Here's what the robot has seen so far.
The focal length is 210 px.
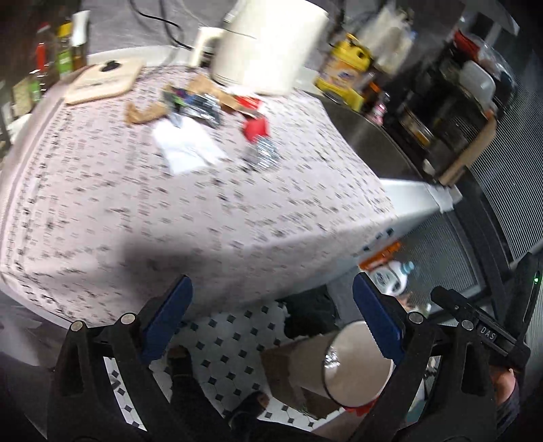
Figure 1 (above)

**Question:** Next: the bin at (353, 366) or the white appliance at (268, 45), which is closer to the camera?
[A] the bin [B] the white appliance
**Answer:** B

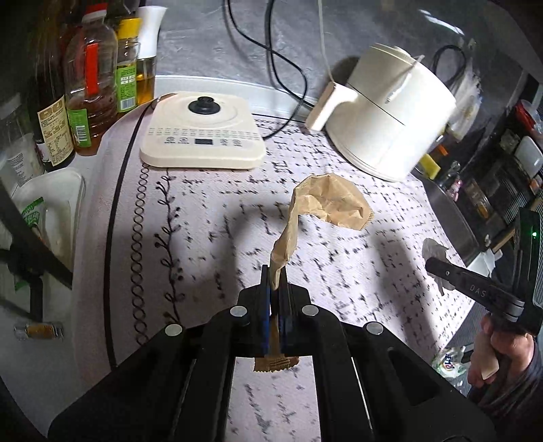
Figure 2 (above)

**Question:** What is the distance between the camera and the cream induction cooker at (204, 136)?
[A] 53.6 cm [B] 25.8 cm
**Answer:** B

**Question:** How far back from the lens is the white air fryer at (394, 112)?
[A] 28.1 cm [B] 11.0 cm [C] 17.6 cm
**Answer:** A

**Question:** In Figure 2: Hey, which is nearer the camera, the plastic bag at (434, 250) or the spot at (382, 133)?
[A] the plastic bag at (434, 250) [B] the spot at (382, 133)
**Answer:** A

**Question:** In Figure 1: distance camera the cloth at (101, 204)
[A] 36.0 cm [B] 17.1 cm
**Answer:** B

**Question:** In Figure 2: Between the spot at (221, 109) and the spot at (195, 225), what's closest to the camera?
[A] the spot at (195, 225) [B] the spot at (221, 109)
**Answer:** A

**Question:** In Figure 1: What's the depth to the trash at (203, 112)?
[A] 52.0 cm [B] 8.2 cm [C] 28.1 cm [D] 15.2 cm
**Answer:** C

